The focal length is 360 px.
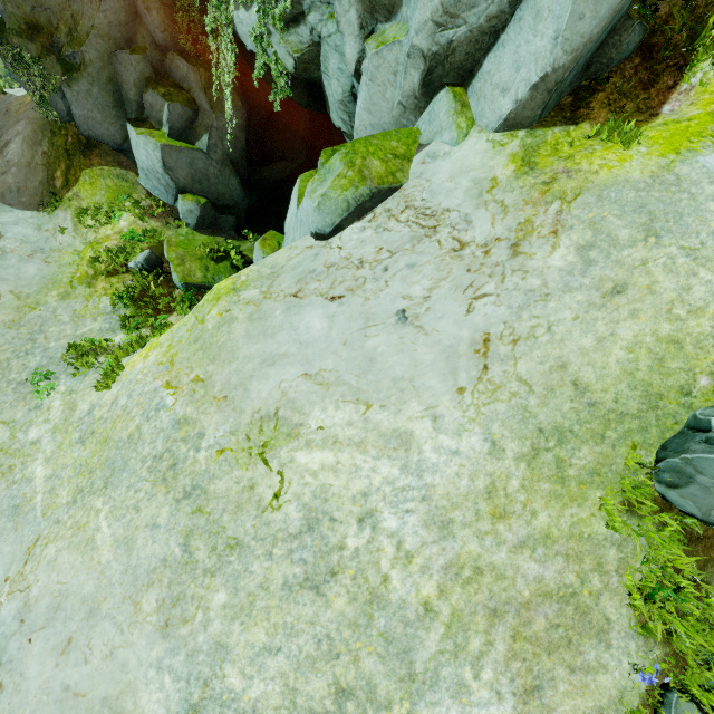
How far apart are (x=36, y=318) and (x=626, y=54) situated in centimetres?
1590

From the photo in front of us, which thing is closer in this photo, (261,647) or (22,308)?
(261,647)

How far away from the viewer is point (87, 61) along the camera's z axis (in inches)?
467

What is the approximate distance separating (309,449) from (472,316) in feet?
10.5

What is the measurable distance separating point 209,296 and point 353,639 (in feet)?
22.4

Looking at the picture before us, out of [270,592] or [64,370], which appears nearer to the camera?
[270,592]

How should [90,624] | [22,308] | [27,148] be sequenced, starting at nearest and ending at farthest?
1. [90,624]
2. [22,308]
3. [27,148]

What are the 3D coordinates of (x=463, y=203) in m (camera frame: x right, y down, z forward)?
(1.84, -2.66, 6.18)

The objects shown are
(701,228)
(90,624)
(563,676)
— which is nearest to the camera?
(563,676)

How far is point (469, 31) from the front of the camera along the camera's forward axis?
577 cm

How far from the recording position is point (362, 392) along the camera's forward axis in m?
5.52

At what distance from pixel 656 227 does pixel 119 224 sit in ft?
51.2

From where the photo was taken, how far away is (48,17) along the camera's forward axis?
11836 mm

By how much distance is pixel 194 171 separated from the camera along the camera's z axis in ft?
42.4

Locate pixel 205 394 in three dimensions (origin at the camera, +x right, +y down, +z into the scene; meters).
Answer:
(-2.83, 0.70, 6.68)

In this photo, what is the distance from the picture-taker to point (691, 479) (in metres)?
3.85

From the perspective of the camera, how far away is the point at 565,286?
5.09 meters

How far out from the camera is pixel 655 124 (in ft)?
18.7

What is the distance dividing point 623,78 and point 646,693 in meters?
8.84

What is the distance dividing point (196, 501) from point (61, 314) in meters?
9.66

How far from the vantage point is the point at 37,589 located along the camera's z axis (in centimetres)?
640

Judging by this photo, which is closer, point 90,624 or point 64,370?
point 90,624

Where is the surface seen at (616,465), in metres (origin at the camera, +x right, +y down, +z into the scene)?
(3.27, 1.37, 4.50)
